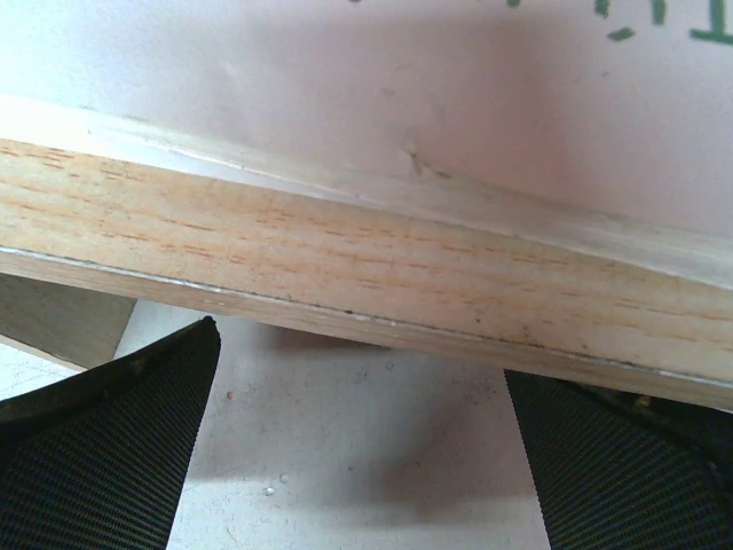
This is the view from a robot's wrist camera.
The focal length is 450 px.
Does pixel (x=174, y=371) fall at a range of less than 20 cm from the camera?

yes

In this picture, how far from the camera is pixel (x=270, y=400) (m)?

Roughly 0.17 m from the viewpoint.

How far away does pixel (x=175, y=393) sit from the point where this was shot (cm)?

12 cm or so.

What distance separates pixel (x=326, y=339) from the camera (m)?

0.18 m or so.

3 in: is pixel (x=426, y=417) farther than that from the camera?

yes

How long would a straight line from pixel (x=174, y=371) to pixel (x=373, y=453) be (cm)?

approx 8 cm

